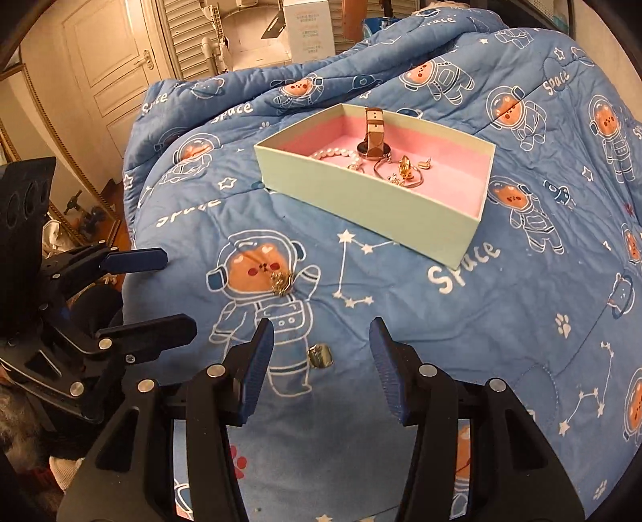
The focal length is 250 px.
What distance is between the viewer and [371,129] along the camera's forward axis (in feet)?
0.726

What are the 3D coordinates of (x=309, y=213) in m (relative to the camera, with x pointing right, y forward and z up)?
(-0.010, 0.209, 0.039)

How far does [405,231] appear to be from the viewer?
167mm

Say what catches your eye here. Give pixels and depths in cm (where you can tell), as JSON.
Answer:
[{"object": "brown-strap watch", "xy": [374, 137], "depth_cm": 22.5}, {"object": "gold-framed mirror", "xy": [52, 133]}, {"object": "pale green box", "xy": [361, 201], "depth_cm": 17.5}, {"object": "pearl string", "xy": [335, 151]}, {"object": "sparkly snowflake brooch", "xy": [281, 283], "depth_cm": 16.6}, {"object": "white door", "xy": [108, 60]}]

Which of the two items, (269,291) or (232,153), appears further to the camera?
(232,153)

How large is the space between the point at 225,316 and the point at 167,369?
0.185ft

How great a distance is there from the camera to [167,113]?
292mm

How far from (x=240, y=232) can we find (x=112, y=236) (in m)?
1.634

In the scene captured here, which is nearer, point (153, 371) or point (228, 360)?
point (228, 360)

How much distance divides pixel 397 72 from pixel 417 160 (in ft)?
0.689

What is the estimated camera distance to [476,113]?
0.260 m

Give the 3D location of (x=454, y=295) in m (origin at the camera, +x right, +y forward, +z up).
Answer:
(0.090, 0.149, -0.025)

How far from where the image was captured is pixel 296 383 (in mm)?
125

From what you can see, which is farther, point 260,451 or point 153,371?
point 153,371

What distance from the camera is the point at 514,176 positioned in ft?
0.744

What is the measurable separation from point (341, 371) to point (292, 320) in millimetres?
44

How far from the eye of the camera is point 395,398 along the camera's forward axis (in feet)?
0.238

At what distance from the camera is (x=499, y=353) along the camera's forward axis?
0.119m
